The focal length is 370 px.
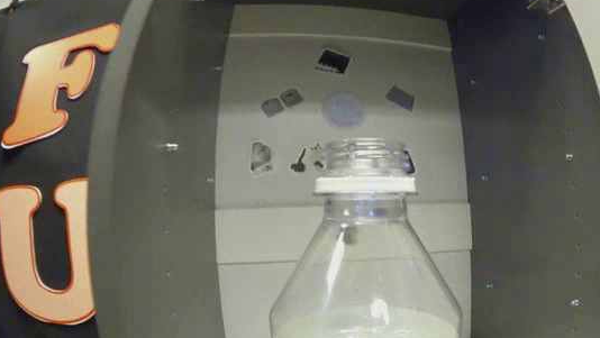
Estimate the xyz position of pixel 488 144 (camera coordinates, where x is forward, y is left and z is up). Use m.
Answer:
(0.424, -0.243, 0.045)

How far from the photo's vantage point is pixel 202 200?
15.03 inches

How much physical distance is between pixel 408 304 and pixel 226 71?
1.587 feet

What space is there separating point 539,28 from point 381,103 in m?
0.25

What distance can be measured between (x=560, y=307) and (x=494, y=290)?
0.12 metres

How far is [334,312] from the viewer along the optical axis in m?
0.09

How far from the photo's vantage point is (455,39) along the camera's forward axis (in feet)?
1.70

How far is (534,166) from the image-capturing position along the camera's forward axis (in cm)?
33.4

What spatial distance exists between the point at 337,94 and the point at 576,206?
0.35m

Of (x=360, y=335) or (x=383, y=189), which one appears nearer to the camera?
(x=360, y=335)

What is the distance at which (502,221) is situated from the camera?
1.255ft

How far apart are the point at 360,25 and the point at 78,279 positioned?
26.93 inches

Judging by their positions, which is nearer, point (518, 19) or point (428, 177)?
point (518, 19)

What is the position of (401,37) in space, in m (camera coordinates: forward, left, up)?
(0.534, -0.152, 0.249)

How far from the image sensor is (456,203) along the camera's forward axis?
45.7 cm

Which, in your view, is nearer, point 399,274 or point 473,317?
point 399,274

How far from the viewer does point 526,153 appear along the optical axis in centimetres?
34.7

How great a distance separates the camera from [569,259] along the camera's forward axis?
0.873 feet

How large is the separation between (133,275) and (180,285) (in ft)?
0.31

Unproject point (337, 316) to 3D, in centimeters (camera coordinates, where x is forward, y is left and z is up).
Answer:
(9.3, -1.0, -4.7)

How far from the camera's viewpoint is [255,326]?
0.41 metres

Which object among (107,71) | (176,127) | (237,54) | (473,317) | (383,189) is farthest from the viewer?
(237,54)

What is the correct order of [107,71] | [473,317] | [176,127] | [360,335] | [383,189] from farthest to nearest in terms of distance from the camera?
1. [473,317]
2. [176,127]
3. [107,71]
4. [383,189]
5. [360,335]
